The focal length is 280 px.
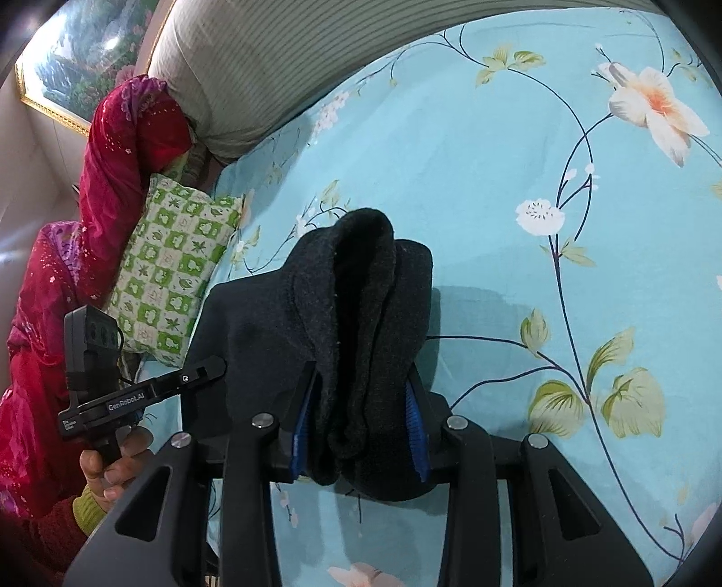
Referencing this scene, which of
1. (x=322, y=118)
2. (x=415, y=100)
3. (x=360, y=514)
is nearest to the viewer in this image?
(x=360, y=514)

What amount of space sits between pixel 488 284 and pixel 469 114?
0.449 feet

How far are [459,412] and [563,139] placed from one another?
0.181m

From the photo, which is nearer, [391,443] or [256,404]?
[391,443]

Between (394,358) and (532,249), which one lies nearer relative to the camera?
(394,358)

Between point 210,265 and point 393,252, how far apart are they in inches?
15.51

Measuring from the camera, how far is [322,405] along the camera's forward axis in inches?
3.78

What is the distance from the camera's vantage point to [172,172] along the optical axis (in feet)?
1.364

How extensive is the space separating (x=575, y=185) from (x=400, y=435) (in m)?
0.163

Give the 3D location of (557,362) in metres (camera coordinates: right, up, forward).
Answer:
(0.094, -0.030, 0.104)

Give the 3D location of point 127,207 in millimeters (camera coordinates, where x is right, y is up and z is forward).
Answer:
(-415, 161, 348)

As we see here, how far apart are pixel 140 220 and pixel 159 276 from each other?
13.0 centimetres

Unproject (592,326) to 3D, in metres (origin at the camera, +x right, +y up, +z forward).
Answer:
(0.111, -0.013, 0.097)

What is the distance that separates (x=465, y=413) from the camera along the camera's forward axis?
126mm

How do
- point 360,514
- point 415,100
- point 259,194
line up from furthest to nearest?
point 259,194, point 415,100, point 360,514

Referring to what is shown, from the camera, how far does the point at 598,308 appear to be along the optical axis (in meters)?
0.097

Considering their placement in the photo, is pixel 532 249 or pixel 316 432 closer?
pixel 316 432

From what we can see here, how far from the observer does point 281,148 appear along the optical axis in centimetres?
36.4

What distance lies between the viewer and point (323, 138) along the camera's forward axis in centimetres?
28.8

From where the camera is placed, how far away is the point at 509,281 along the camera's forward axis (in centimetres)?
13.4

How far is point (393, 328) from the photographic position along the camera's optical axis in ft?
0.350

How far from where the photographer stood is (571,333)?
104mm

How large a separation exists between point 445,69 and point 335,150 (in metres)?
0.145
